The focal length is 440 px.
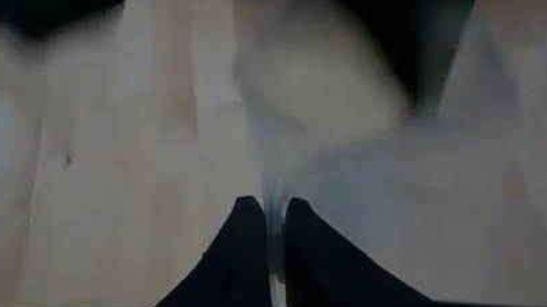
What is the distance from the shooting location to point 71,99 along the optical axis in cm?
42.6

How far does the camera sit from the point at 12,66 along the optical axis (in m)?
0.47

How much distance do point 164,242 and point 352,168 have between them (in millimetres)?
152

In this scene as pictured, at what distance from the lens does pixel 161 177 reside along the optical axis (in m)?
0.36

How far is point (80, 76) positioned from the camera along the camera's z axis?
437mm

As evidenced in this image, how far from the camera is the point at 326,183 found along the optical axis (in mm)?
321

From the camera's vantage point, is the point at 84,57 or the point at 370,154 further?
the point at 84,57

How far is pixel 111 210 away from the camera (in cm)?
35.9

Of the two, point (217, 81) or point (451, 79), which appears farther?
point (217, 81)

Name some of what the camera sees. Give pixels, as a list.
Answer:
- film (329, 79)

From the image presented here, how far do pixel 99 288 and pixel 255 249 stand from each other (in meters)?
0.30

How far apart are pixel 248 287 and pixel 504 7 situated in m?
0.35

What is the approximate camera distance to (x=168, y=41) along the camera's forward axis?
421 mm

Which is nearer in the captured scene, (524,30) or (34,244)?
(524,30)

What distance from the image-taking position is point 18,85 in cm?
45.9

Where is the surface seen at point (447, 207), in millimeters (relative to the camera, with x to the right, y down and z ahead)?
(109, 34, 294)

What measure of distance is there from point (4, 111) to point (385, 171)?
397 millimetres

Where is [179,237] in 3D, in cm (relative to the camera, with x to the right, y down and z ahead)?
(-7.3, 6.4, 33.3)
